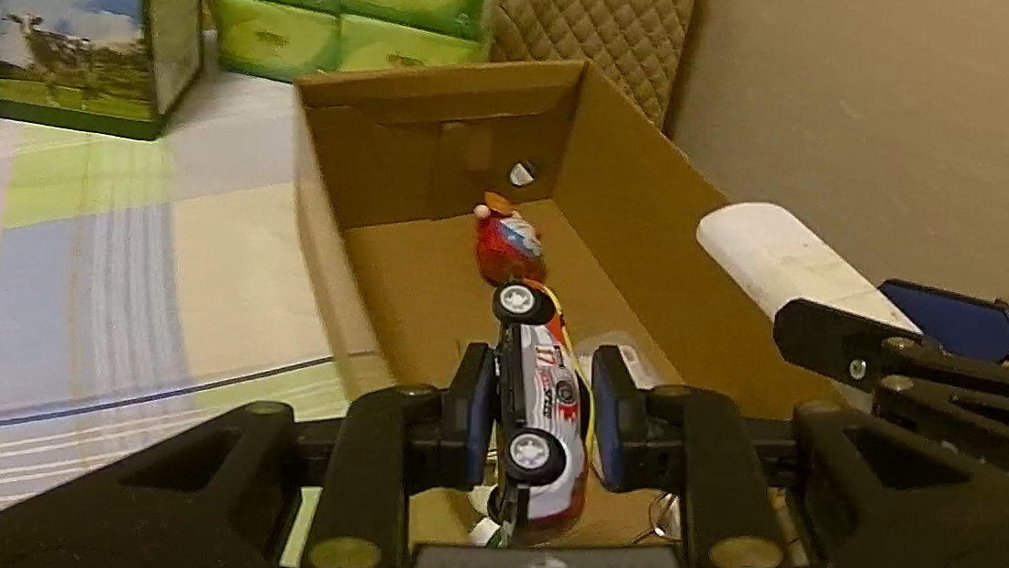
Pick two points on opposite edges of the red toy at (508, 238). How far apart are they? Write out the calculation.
Actual size ≈ 4.3 cm
Edge pixels: (475, 241), (539, 237)
Size in pixels = √((539 − 475)² + (241 − 237)²) = 64 px
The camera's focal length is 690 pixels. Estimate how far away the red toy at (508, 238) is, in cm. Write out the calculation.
Distance from the camera = focal length × actual size / size in pixels = 690 × 4.3 / 64 = 46.4 cm
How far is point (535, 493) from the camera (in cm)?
11.6
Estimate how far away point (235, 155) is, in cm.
52.3
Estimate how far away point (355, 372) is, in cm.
31.2
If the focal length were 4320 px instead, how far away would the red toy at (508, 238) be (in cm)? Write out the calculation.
Distance from the camera = focal length × actual size / size in pixels = 4320 × 4.3 / 64 = 290.2 cm
